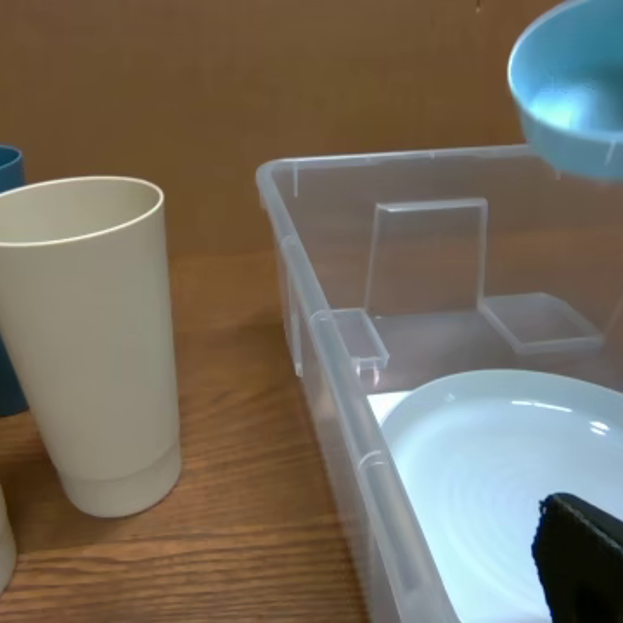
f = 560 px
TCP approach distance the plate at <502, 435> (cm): 19.0
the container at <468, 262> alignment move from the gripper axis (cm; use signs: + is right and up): 16.8, -9.5
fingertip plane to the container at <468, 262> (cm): 36.9
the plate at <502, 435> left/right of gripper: right
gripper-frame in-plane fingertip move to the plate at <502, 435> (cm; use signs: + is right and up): 13.8, -13.4
